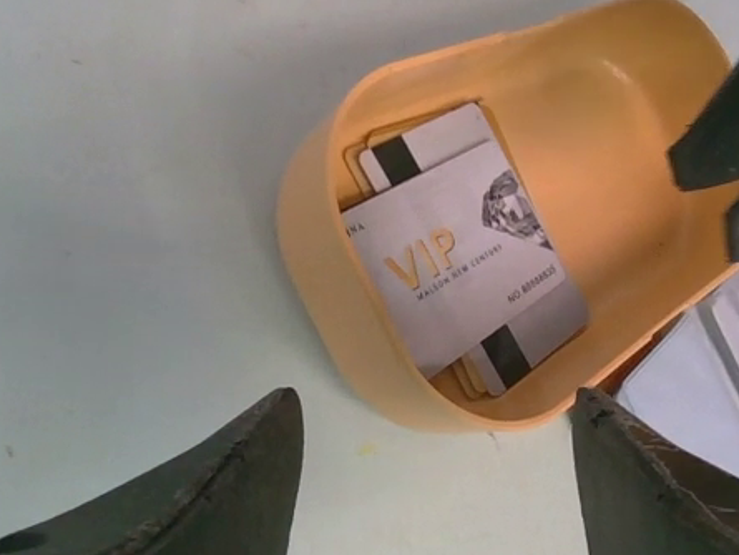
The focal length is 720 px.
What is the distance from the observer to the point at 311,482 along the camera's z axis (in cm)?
19.3

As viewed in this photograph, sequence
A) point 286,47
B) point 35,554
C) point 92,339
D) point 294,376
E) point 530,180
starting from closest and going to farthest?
1. point 35,554
2. point 92,339
3. point 294,376
4. point 286,47
5. point 530,180

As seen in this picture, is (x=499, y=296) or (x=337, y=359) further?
(x=499, y=296)

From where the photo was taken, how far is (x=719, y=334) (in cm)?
27.3

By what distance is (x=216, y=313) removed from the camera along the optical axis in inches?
7.59

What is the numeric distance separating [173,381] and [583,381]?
0.111 metres

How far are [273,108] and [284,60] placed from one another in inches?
0.67

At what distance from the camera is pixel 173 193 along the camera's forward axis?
7.69 inches

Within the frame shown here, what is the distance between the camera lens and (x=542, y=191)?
0.835ft

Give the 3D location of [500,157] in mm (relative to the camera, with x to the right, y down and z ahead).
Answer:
(45, -41, 242)

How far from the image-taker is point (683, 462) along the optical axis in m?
0.096

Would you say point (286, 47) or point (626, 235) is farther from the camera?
point (626, 235)

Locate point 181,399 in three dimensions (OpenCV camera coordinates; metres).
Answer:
(-0.047, 0.031, 0.183)

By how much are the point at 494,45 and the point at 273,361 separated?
0.116m

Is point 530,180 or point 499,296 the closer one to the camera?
point 499,296

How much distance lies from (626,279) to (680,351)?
0.035 meters

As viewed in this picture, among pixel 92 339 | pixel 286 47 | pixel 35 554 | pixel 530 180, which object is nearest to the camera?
pixel 35 554

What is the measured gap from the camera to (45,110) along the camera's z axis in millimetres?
185

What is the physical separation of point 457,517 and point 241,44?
0.506 ft

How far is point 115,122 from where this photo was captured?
19.3 cm

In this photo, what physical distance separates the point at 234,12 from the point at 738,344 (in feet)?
0.737

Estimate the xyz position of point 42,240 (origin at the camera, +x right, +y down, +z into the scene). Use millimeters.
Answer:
(-77, -8, 178)

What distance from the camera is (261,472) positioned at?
4.35 inches
